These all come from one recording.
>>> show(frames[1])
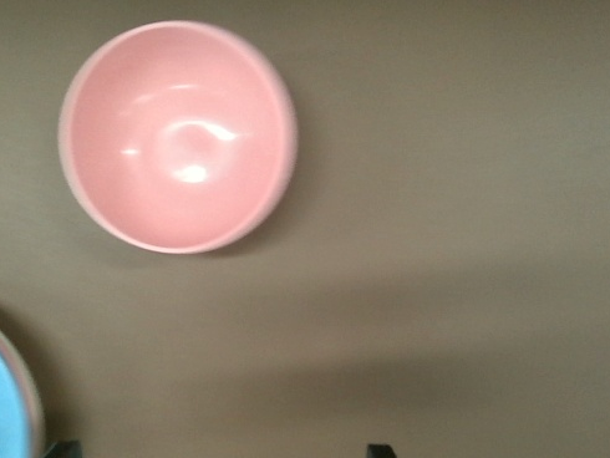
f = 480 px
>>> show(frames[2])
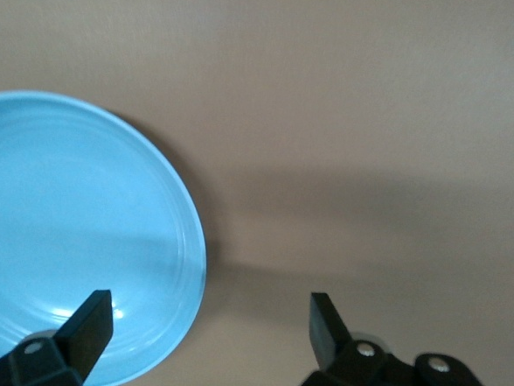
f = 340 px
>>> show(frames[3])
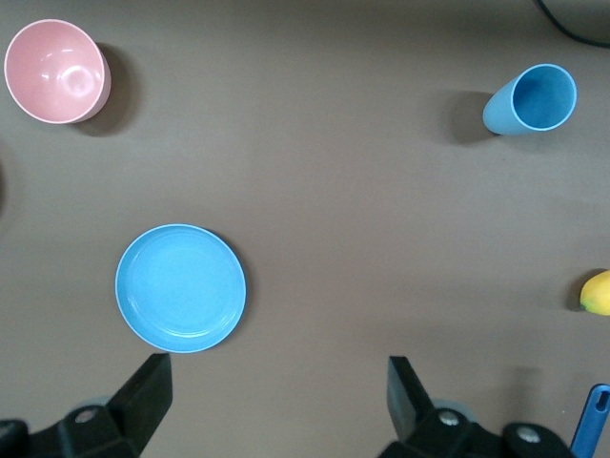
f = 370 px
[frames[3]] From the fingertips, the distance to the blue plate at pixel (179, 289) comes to 45 cm.
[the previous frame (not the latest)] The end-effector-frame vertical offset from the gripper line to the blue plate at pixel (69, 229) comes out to 2 cm up.
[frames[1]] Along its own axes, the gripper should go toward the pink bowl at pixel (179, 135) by 4 cm to the left and 14 cm up.
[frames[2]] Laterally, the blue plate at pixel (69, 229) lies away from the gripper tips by 10 cm to the left.
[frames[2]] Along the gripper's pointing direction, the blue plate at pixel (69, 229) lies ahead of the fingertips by 6 cm.
